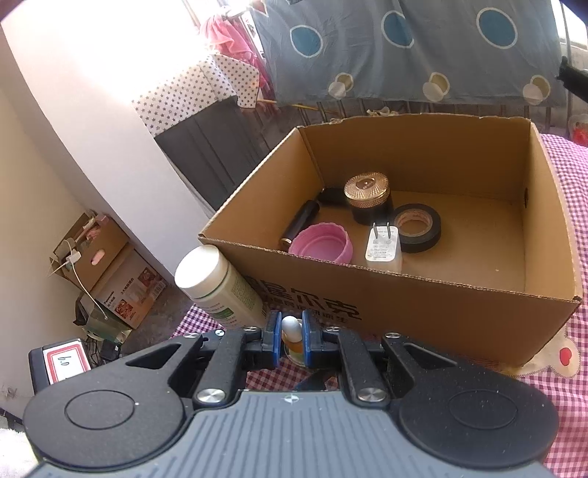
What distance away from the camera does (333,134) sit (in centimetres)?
33.5

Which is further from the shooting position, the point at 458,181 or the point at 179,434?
the point at 458,181

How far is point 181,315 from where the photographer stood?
101.8 cm

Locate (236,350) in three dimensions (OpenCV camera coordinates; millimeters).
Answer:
(-17, 31, 79)

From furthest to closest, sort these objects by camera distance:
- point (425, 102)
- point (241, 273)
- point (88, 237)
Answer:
point (425, 102) > point (88, 237) > point (241, 273)

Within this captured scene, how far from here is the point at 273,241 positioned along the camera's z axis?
13.61 inches

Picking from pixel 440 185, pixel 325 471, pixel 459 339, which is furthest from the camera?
pixel 440 185

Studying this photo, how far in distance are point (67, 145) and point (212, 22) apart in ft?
4.51

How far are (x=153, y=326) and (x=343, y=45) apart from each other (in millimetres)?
1689

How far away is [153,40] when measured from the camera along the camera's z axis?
1.16m

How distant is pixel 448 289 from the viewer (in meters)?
0.13

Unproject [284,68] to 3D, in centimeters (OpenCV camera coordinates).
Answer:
(-4.6, -112.3, 143.2)

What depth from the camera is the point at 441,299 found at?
14.0 centimetres

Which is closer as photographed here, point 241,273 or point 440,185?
point 241,273

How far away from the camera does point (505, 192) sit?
0.25m

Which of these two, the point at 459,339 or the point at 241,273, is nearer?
the point at 459,339

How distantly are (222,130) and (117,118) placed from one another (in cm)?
52.5

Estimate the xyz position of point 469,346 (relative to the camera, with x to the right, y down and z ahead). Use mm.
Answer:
(133, 72, 165)

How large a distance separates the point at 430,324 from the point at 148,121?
107.6cm

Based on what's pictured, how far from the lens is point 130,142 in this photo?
76.8 cm

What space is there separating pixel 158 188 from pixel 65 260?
1.676 feet

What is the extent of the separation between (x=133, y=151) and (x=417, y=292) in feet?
3.15

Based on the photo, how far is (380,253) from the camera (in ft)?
0.78
